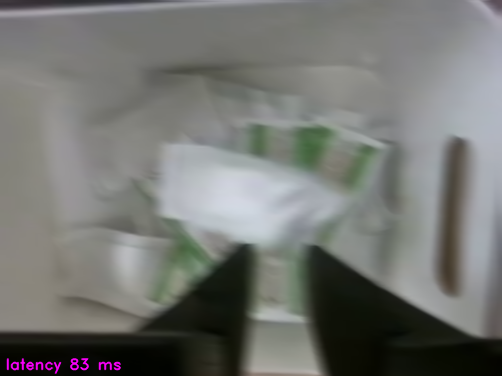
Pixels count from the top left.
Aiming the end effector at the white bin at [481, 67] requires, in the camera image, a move up.
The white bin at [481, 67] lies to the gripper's right.
